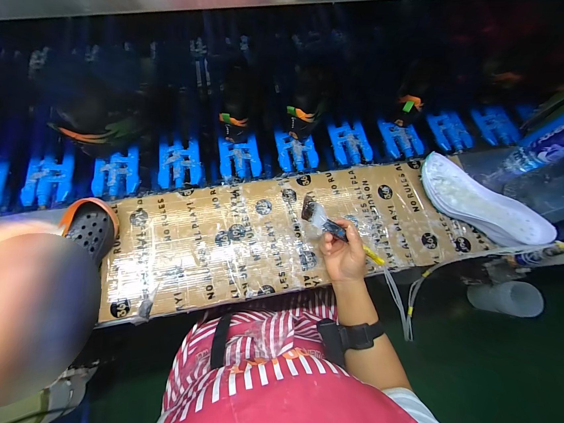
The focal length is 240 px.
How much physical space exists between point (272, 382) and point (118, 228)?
39.3cm

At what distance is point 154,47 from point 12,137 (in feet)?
1.356

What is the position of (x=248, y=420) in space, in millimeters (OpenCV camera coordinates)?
(-29, 181, 210)

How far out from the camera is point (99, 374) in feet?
3.090

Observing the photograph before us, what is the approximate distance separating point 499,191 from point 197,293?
72.8cm

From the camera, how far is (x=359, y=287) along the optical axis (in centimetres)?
42.1

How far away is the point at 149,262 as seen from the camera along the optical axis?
0.457 metres

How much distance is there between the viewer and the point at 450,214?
535 millimetres

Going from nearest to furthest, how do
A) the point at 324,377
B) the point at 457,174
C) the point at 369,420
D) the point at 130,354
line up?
the point at 369,420, the point at 324,377, the point at 457,174, the point at 130,354

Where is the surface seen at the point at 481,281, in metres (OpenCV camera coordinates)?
(0.506, 0.176, 0.614)

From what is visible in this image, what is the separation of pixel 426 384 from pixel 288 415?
1.297 metres

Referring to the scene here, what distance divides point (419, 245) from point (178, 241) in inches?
19.27

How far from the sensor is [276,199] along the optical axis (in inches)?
20.15

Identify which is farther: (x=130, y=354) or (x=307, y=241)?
(x=130, y=354)

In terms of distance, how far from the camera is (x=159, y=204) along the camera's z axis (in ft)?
1.616

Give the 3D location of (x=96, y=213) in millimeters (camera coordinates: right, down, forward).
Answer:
(-350, 5, 458)

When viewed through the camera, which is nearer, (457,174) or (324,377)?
(324,377)

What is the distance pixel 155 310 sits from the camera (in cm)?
43.0

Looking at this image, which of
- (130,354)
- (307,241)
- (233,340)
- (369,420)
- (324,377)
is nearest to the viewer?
(369,420)

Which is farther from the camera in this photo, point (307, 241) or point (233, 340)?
point (307, 241)

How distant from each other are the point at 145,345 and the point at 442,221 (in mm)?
1208

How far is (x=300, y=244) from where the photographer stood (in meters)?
0.485

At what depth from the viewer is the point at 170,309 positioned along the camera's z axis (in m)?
0.432
